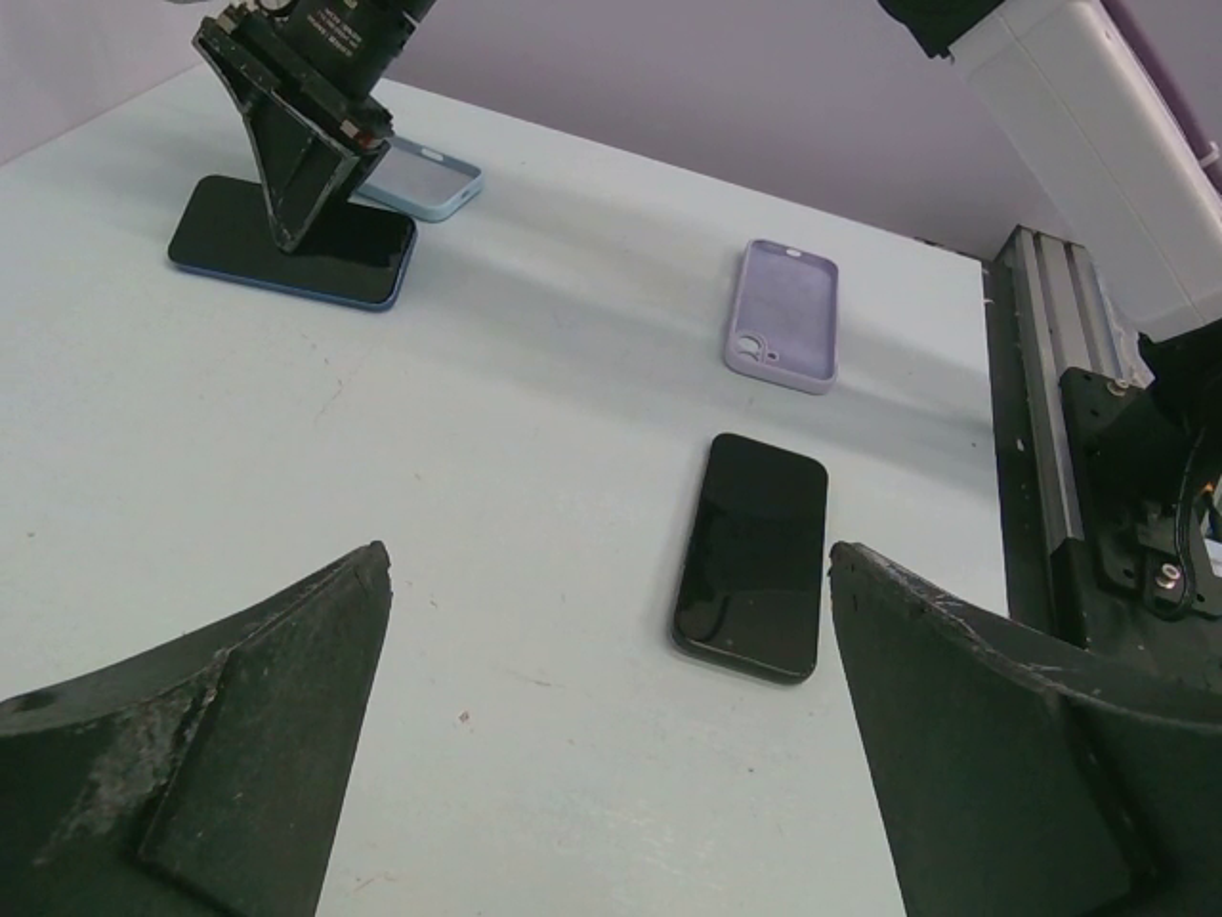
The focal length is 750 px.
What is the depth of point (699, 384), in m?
0.479
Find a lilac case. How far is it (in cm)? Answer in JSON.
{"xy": [783, 323], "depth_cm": 52.9}
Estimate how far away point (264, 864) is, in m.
0.097
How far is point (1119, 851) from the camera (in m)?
0.063
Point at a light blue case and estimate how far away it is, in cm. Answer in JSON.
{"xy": [422, 182], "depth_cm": 57.4}
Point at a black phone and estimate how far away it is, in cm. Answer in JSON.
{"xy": [753, 568], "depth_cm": 38.3}
